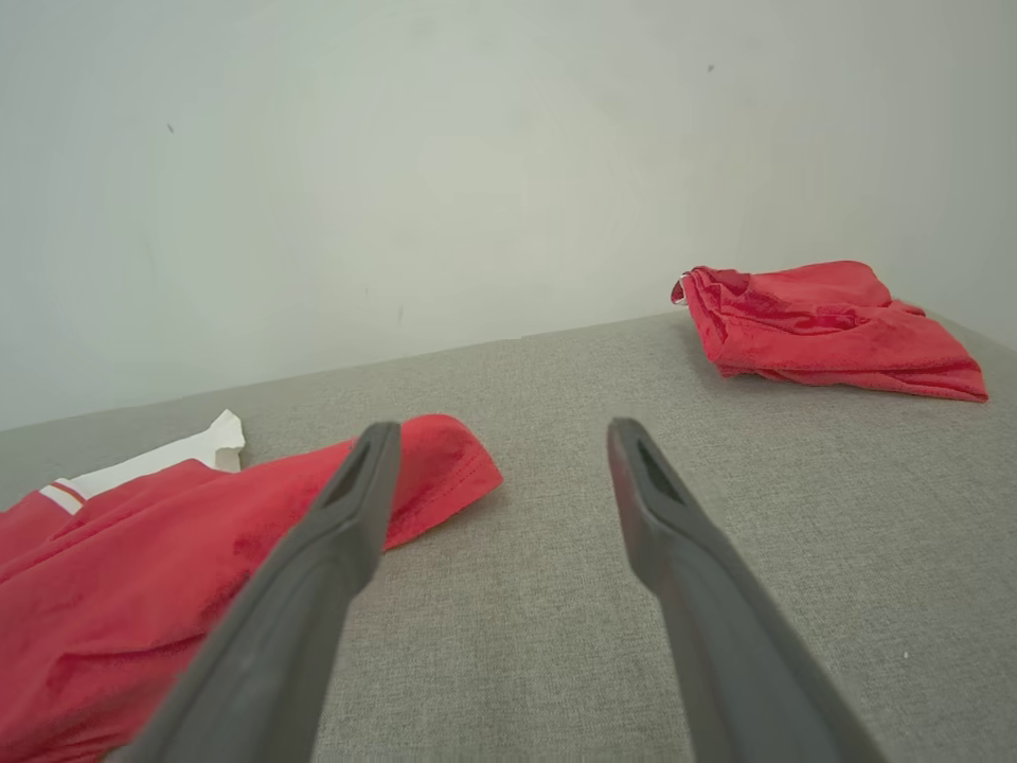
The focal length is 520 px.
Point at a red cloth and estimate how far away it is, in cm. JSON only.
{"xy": [805, 324], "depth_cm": 32.4}
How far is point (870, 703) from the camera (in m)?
0.171
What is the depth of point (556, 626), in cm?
21.3
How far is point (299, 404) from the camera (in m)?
0.421
